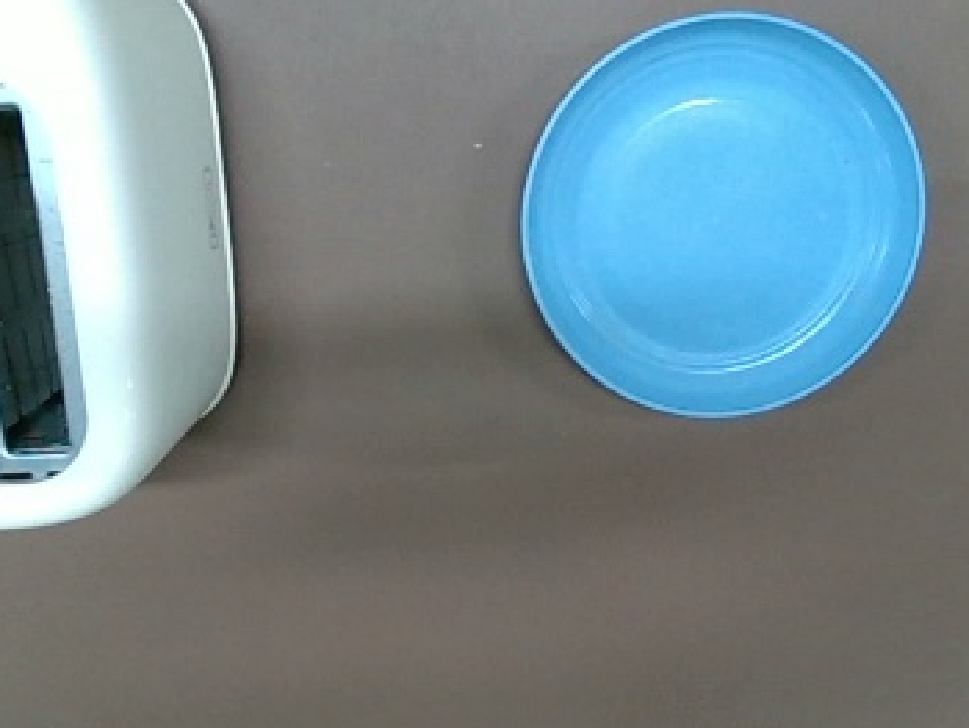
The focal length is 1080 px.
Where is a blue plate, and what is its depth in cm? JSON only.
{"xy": [723, 197], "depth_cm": 53.9}
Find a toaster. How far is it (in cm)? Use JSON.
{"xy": [34, 65], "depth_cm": 37.0}
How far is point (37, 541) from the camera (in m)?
0.584
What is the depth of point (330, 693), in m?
0.609
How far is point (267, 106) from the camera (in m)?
0.529
